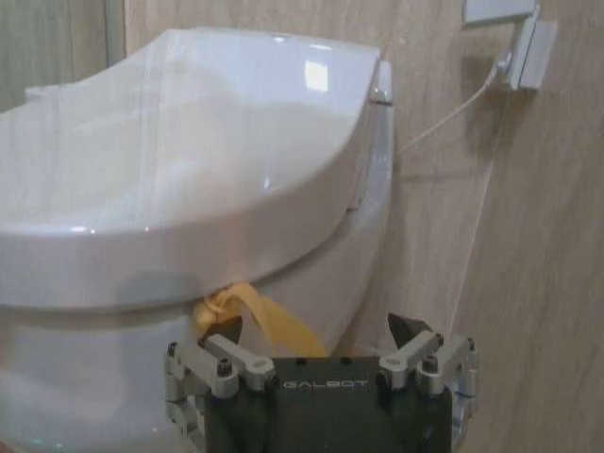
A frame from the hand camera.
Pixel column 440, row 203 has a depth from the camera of 66.6 cm.
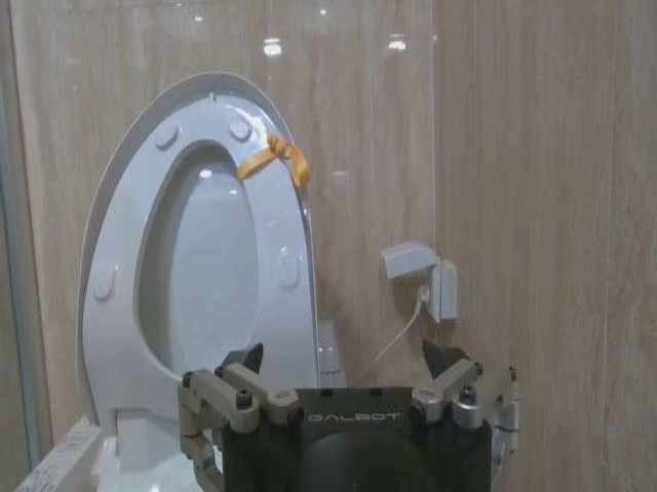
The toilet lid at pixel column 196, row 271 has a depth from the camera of 57.9 cm.
